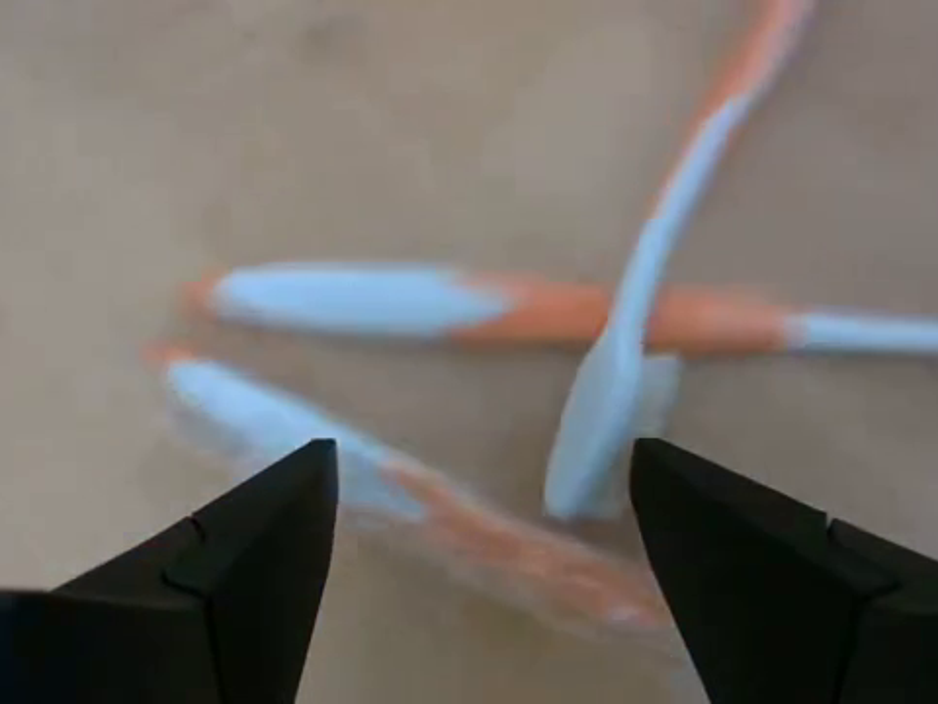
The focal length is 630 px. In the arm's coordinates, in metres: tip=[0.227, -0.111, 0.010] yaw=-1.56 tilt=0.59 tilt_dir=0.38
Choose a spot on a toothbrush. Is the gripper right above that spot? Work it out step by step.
Toothbrush: pixel (245, 419)
Spot straight below the gripper: (486, 462)
Error right in the image ≈ -0.048 m
Error up in the image ≈ 0.008 m
Image right, in the arm's axes = (cos(yaw), sin(yaw)) = (cos(-1.56), sin(-1.56)) = (0.011, -1.000)
Image up, in the arm's axes = (-sin(yaw), cos(yaw)) = (1.000, 0.011)
Move = error right · image right + error up · image up = -0.048 · (0.011, -1.000) + 0.008 · (1.000, 0.011) = (0.007, 0.048) m
Goal = tip + move = (0.227, -0.111) + (0.007, 0.048) = (0.234, -0.063) m
Length of the move = √(0.007² + 0.048²) = 0.049 m
Lined up (within 0.02 m)? 0.049 ≥ 0.02, so no
